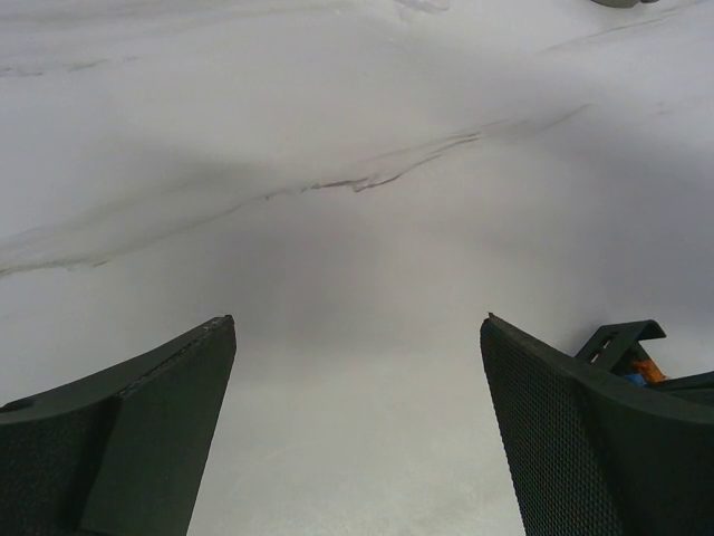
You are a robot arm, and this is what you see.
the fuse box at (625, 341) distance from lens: 24.4 cm
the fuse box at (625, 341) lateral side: Right
